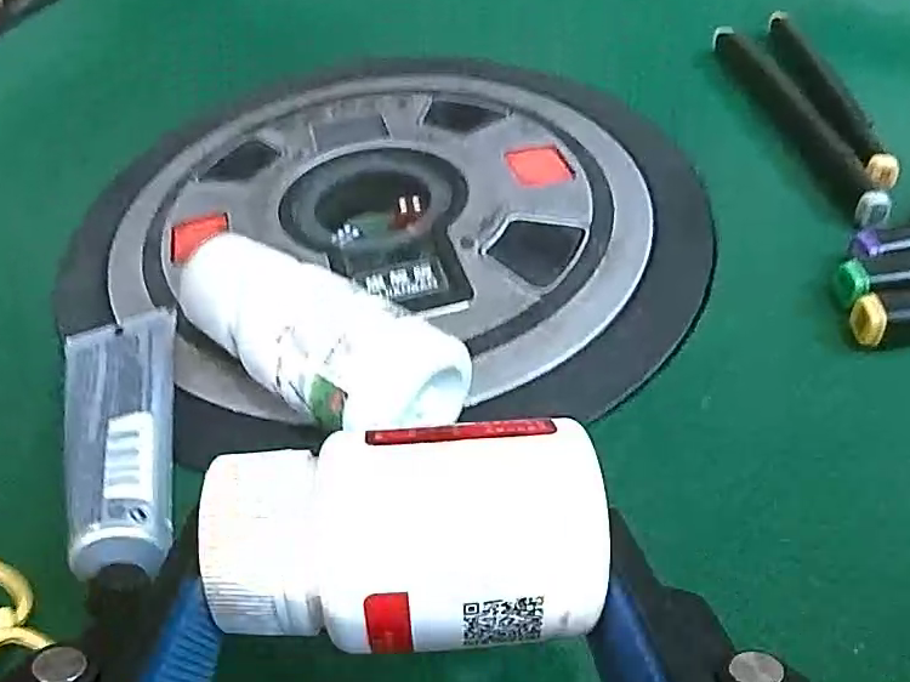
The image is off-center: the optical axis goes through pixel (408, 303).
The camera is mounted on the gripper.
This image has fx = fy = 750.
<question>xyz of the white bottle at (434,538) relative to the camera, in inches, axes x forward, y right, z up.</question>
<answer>(3.7, 0.2, -1.1)</answer>
